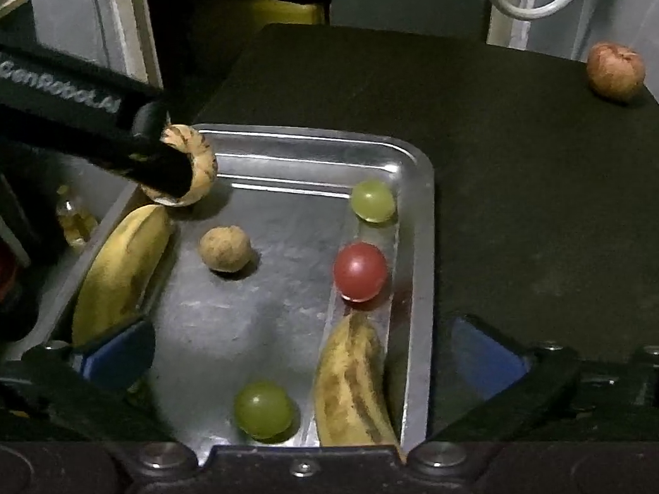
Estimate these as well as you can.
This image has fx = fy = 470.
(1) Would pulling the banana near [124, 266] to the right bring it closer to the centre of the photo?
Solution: yes
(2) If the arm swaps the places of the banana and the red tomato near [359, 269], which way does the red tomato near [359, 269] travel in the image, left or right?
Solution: left
